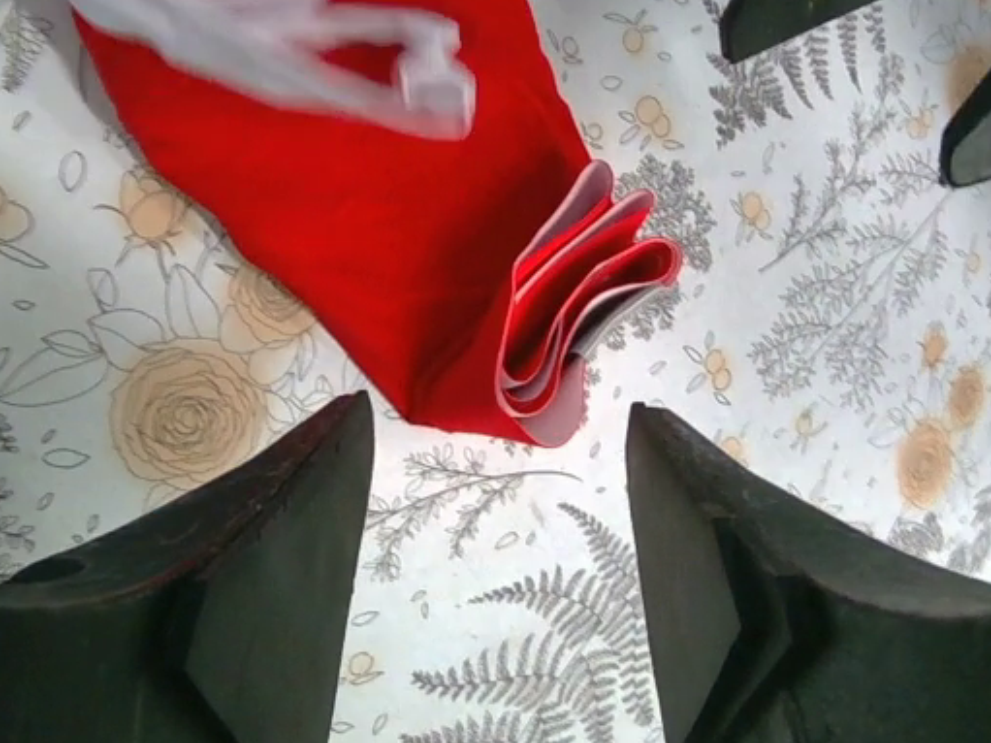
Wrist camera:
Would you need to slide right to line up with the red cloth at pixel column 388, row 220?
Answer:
No
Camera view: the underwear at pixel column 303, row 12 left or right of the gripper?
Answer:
left
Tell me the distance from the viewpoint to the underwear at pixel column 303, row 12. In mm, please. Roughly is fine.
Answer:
184
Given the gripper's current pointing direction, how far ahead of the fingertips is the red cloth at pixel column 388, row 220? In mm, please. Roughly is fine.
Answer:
86
